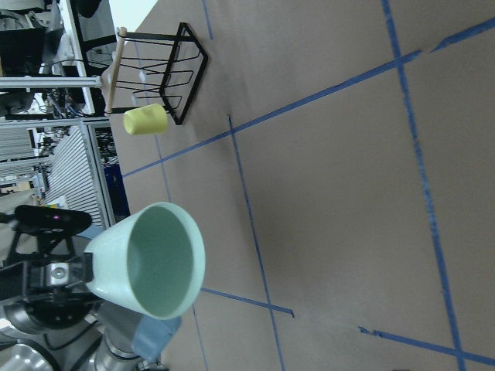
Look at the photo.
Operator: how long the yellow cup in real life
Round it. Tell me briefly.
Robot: It's about 10 centimetres long.
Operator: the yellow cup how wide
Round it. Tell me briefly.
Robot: Looks like 7 centimetres.
